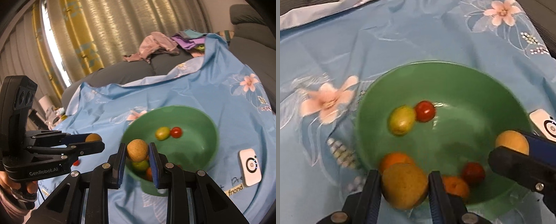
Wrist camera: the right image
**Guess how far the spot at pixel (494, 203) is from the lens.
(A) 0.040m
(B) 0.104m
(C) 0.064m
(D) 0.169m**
(D)

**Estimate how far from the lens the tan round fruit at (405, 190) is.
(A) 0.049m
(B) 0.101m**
(B)

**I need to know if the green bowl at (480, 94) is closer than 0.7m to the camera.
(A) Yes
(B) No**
(A)

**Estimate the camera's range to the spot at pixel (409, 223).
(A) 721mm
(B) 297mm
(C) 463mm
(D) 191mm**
(D)

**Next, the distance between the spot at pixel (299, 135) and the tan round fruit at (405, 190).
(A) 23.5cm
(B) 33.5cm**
(A)

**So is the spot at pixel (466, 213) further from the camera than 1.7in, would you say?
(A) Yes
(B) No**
(A)

